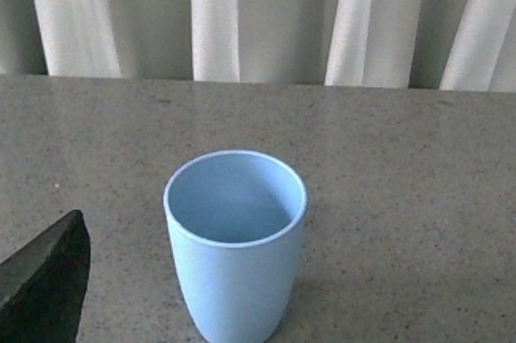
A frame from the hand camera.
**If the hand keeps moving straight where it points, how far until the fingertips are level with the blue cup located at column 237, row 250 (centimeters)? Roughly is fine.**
~16 centimeters

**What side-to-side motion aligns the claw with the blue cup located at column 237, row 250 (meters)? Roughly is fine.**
left: 0.03 meters

